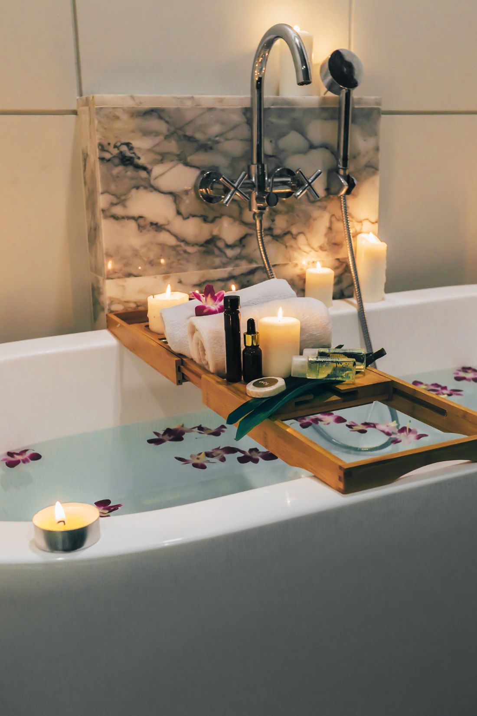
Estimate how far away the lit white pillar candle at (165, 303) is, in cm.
151.3
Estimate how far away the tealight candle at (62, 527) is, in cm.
77.4
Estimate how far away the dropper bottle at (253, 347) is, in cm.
110.3
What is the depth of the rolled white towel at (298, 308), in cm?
120.0
